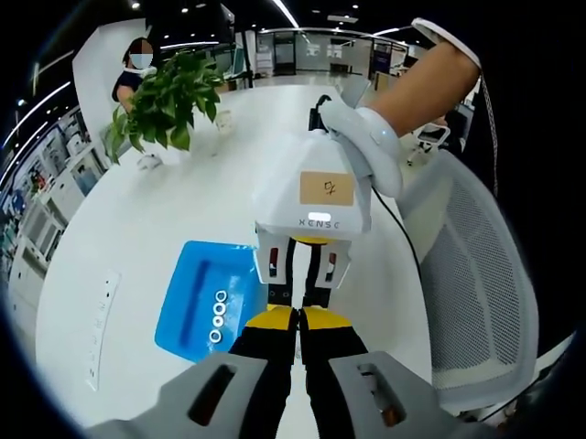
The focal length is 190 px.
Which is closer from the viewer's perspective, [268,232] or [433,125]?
[268,232]

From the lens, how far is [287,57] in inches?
170.63

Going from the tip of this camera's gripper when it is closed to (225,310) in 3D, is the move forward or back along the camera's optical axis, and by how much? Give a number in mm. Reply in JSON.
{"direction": "forward", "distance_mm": 126}

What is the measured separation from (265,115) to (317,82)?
13.880 feet

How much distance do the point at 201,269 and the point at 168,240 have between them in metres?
0.118

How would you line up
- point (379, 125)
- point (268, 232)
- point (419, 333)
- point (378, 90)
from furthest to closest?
point (378, 90)
point (419, 333)
point (268, 232)
point (379, 125)

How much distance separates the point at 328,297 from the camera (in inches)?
6.61

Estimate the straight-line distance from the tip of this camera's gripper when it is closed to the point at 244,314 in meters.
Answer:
0.160

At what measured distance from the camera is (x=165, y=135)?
0.368m

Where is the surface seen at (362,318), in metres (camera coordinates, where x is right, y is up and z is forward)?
(0.091, -0.136, 0.234)

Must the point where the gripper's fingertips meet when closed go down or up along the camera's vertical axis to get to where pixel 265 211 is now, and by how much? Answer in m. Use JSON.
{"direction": "up", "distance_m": 0.063}

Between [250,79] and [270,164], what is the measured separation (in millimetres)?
1749

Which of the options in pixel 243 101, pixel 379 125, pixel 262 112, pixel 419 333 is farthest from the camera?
pixel 243 101

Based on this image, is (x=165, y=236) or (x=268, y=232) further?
(x=165, y=236)

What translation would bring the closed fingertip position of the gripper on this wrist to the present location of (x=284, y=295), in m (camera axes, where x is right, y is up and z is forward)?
(-0.015, -0.009, 0.050)

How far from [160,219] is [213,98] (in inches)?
13.19

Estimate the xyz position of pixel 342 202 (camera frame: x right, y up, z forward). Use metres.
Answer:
(0.022, 0.009, 0.089)

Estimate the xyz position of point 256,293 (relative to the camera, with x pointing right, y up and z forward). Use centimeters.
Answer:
(-5.8, -10.4, 26.3)

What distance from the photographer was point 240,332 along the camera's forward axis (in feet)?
0.736

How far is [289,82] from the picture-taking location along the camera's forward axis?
12.473ft

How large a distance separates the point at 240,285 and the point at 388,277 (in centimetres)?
22.9

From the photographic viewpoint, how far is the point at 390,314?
0.234 meters

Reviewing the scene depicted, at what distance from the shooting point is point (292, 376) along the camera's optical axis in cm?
18.6

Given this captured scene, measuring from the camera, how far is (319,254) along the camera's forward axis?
161 millimetres

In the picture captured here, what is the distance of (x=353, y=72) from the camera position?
4.514 m

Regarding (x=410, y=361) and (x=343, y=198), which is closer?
(x=343, y=198)

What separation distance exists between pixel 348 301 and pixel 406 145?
2.409 metres
